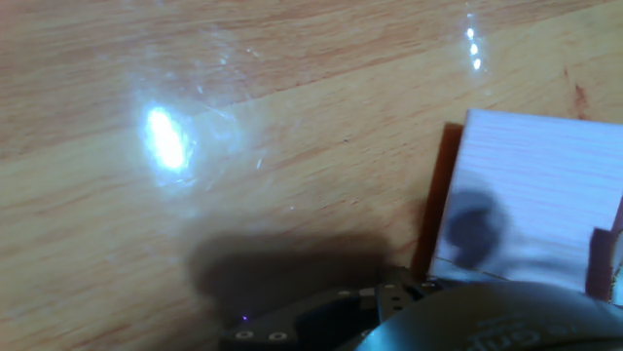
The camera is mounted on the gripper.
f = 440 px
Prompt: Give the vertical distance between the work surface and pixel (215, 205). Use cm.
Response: about 0.0cm

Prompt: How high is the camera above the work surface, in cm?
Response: about 21.1cm

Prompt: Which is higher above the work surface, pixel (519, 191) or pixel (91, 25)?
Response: pixel (519, 191)

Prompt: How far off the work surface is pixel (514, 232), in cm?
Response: about 4.8cm

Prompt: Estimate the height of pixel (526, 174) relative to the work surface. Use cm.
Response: about 5.0cm

